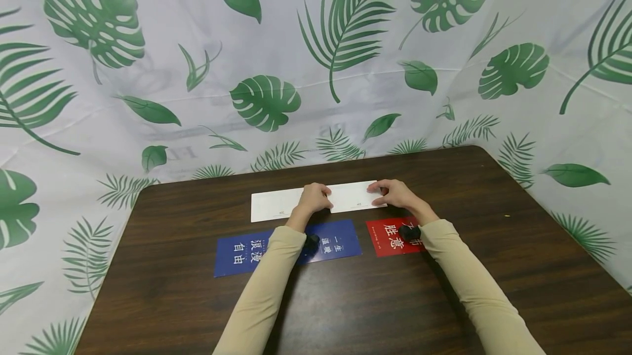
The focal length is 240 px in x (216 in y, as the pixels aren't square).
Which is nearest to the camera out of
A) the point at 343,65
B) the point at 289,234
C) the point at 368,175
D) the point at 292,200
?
the point at 289,234

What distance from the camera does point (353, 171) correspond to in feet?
2.274

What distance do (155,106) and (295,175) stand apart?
14.66 inches

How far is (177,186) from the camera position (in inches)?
25.75

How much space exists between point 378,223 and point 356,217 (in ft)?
0.167

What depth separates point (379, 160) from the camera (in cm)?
72.4

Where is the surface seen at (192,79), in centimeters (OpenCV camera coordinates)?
(-23.4, -21.3, 45.6)

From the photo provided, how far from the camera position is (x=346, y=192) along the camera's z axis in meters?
0.621

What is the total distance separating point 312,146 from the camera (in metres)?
0.662

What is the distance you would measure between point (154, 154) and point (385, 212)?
0.601 meters

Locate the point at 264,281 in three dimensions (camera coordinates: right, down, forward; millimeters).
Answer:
(-77, 181, 371)

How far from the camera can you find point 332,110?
1.895 feet

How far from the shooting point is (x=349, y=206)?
0.594 metres

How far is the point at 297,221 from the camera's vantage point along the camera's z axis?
46.2 centimetres

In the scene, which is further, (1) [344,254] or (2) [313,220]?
(2) [313,220]

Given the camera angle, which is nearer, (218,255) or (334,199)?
(218,255)

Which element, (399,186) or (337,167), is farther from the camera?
(337,167)

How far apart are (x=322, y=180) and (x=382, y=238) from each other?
0.234m

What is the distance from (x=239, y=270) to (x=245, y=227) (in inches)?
4.35

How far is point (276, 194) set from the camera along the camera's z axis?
0.618m

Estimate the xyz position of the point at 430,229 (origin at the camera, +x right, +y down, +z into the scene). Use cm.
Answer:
(22.7, 11.0, 45.6)

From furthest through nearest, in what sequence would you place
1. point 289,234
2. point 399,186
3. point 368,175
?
point 368,175
point 399,186
point 289,234

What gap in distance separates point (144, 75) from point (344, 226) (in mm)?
531
